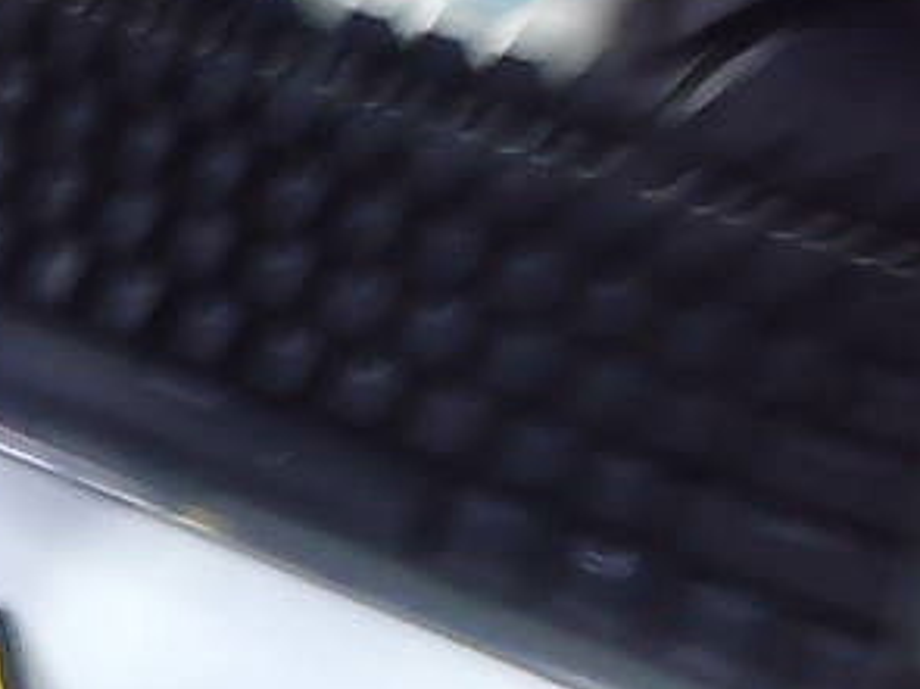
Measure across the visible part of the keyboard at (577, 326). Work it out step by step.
Real span ≈ 12.9 cm
Edge pixels: (451, 630), (667, 113)
Span in pixels = √((667 - 451)² + (630 - 113)²) = 560 px
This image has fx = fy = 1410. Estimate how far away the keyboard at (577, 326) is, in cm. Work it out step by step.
Depth = focal length × real span / span in pixels = 1410 × 12.9 / 560 = 32.5 cm
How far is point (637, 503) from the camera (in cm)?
29.6
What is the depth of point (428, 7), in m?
0.367
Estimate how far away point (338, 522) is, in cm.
30.5
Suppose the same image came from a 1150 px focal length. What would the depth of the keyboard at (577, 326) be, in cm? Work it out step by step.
Depth = focal length × real span / span in pixels = 1150 × 12.9 / 560 = 26.5 cm
